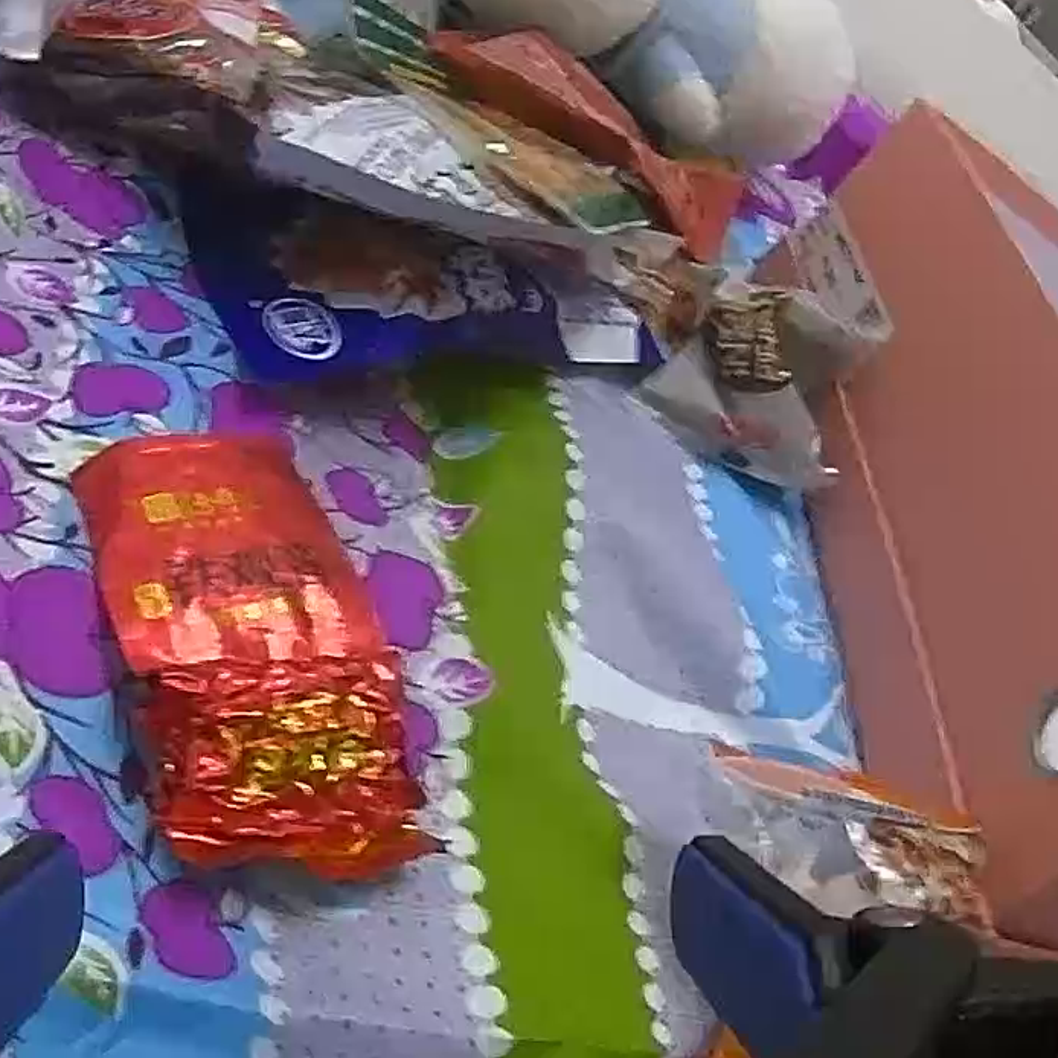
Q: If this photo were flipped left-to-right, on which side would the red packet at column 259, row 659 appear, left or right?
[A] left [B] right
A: B
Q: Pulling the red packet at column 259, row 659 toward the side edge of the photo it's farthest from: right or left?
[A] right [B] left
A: A
